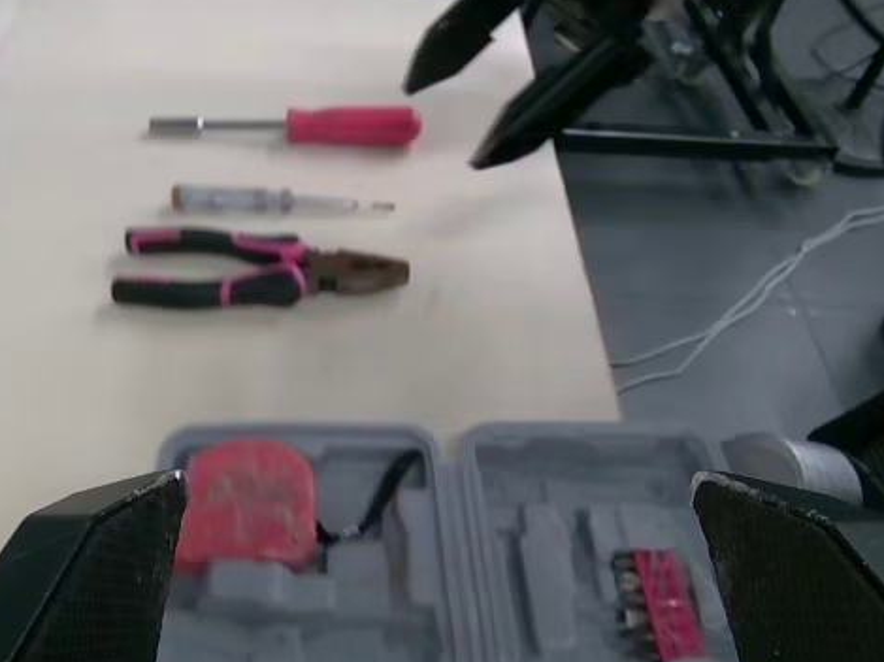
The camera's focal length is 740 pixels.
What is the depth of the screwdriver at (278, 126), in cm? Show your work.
Actual size: about 17.9 cm
Opposite edges: (149, 126), (421, 126)
Size in pixels = 421 - 149 = 272 px
Depth = focal length * actual size / size in pixels = 740 * 17.9 / 272 = 48.7 cm
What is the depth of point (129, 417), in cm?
34.9
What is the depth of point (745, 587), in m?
0.089
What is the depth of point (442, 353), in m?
0.382
